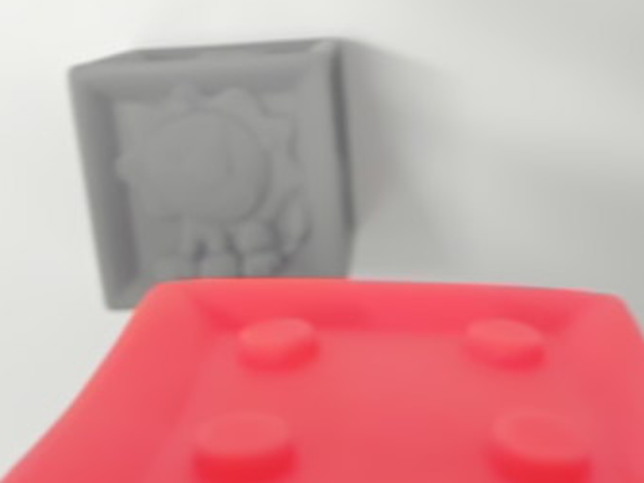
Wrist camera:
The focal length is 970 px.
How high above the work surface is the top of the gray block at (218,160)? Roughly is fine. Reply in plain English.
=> It reaches 0.05 meters.
